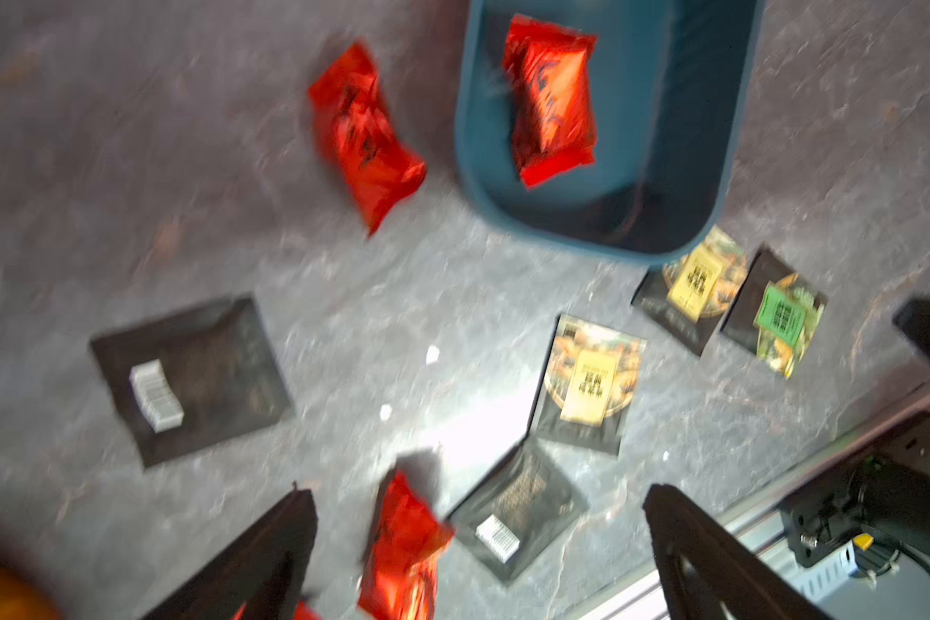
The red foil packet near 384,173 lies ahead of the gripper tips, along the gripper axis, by 5.2 in.
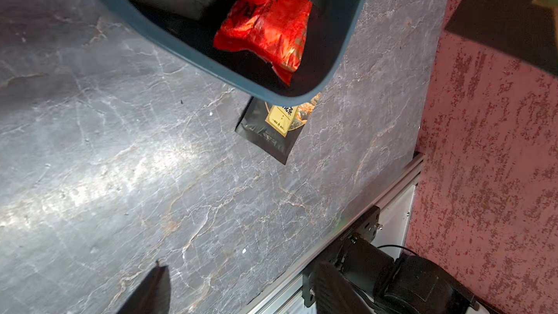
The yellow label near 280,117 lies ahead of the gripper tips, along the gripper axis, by 6.1 in.
